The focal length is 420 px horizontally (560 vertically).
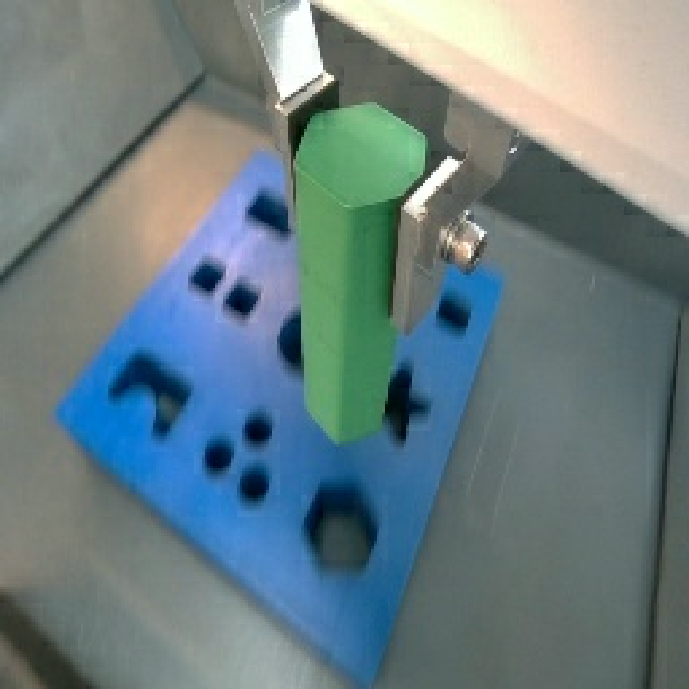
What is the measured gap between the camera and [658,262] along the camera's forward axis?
356 millimetres

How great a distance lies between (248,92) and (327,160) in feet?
1.42

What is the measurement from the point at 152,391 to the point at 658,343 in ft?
1.34

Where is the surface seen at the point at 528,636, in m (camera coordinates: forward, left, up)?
(0.258, -0.119, -0.136)

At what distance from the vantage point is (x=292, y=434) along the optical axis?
259mm

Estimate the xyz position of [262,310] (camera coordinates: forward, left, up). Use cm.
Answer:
(29.8, 5.3, 1.8)

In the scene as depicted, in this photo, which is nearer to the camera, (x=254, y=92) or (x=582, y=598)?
(x=582, y=598)

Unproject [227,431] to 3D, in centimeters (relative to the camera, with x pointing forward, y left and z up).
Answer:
(25.9, 6.7, -4.1)

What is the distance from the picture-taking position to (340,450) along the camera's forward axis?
253mm

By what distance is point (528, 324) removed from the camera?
35.7 centimetres

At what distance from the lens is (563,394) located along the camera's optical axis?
1.081 ft

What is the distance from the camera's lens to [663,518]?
0.946ft

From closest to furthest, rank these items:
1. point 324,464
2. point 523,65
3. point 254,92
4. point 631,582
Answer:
point 523,65 < point 324,464 < point 631,582 < point 254,92

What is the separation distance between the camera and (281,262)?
0.32 meters

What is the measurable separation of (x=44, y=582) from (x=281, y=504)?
0.16 meters

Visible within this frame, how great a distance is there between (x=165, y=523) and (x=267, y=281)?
0.474 ft

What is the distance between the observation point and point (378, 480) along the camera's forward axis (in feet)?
0.81

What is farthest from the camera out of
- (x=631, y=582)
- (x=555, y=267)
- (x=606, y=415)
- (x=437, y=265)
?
(x=555, y=267)

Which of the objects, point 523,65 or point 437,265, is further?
point 437,265

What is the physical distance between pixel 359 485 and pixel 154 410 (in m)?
0.13

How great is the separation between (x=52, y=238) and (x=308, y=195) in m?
0.38

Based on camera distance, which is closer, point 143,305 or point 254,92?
point 143,305

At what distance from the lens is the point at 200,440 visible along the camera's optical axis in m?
0.26
